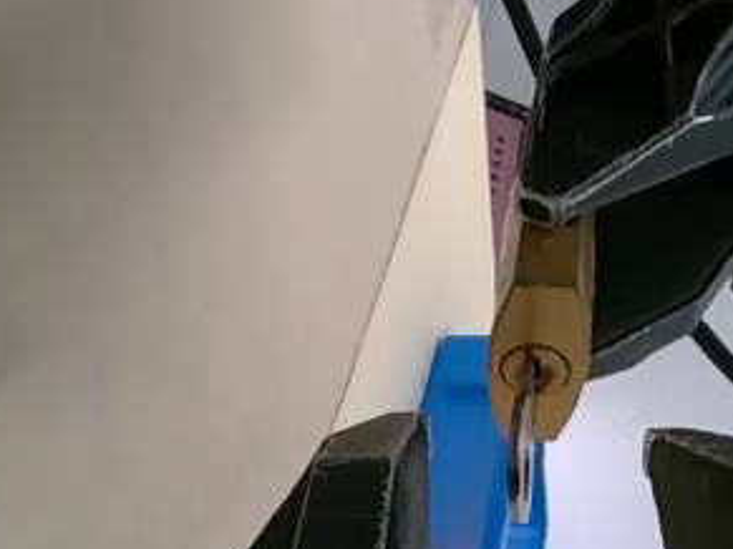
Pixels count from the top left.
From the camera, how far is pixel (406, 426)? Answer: About 0.10 m.
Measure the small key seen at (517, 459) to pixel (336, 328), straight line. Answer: Looks like 0.28 m.
